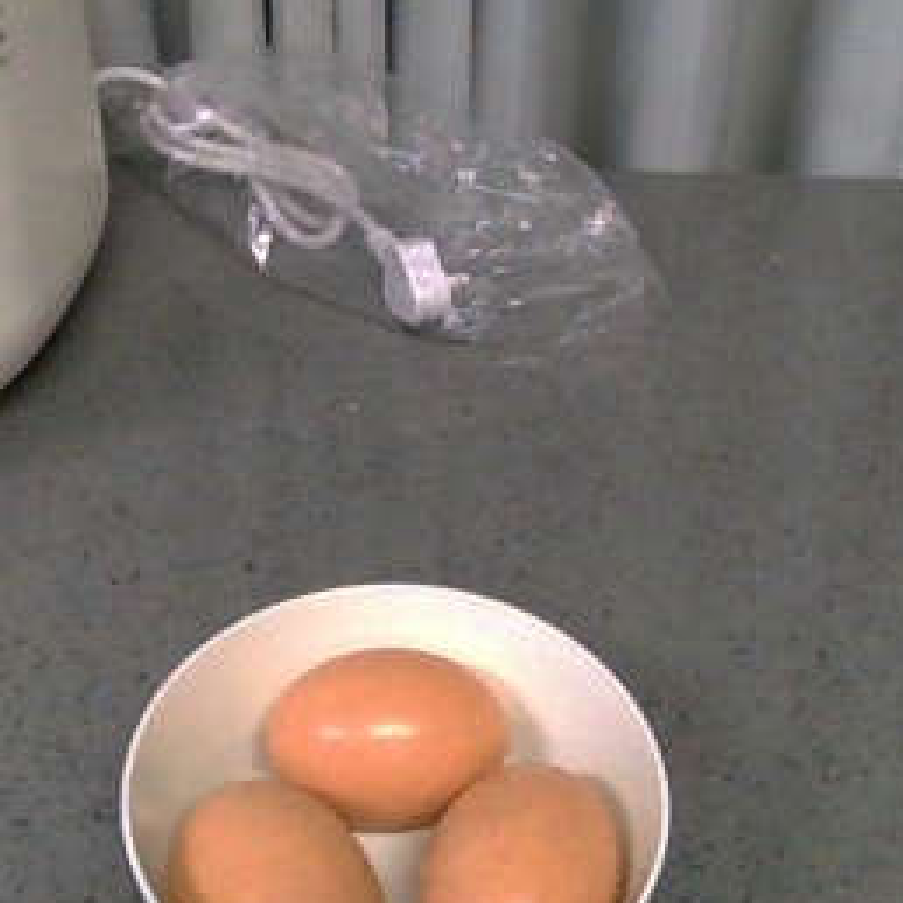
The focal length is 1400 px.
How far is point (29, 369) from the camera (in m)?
0.519
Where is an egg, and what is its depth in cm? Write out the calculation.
Position in the image: (523, 855)
Endpoints: (421, 885), (621, 885)
Apparent size = 621 − 421 = 200 px
Actual size ≈ 4.2 cm
Distance from the camera = focal length × actual size ÷ apparent size = 1400 × 4.2 ÷ 200 = 29.4 cm
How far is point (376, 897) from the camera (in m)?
0.293
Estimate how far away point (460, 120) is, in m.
0.645
